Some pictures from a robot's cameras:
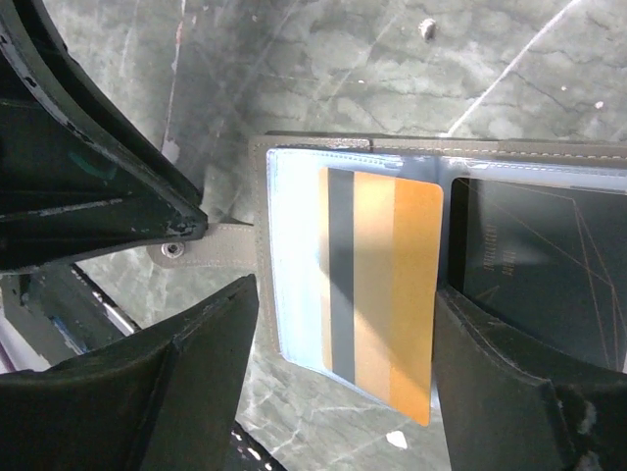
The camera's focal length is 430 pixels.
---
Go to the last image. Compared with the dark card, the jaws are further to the left in the image.
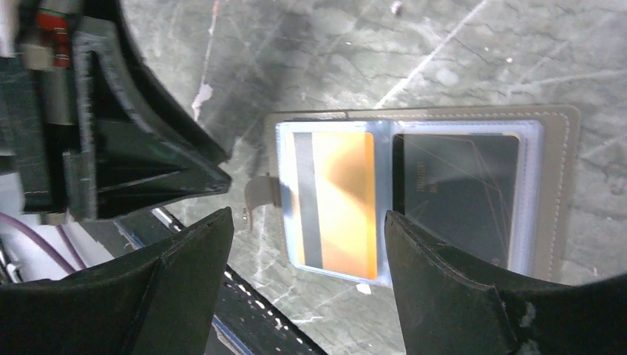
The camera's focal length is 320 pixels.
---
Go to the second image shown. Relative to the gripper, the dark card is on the right.
